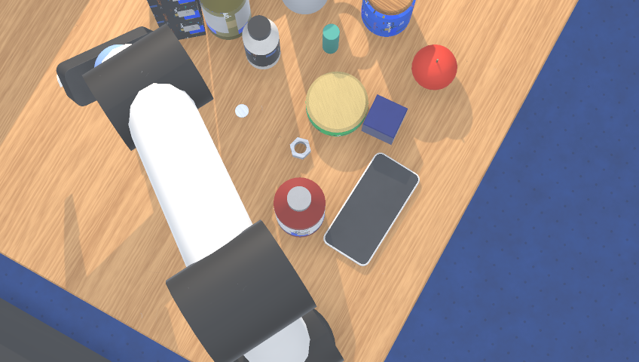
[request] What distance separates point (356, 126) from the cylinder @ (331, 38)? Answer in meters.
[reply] They're about 0.12 meters apart.
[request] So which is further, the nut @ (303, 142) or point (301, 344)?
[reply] That's the nut @ (303, 142).
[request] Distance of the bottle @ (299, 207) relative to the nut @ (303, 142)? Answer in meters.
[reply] Somewhere around 0.17 meters.
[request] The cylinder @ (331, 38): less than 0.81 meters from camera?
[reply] no
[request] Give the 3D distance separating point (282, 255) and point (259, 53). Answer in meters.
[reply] Just about 0.48 meters.
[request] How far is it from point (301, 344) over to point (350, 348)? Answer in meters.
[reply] They're about 0.26 meters apart.
